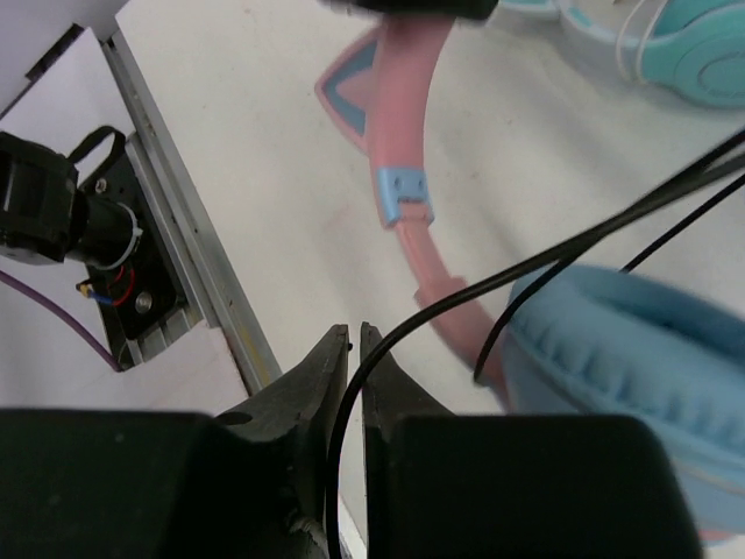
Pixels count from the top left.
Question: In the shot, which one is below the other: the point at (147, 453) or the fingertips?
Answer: The point at (147, 453).

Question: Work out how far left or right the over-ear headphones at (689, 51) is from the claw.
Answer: 170 mm right.

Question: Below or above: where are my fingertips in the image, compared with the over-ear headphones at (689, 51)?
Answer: Below.

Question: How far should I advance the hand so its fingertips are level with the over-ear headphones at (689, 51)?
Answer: 163 mm.

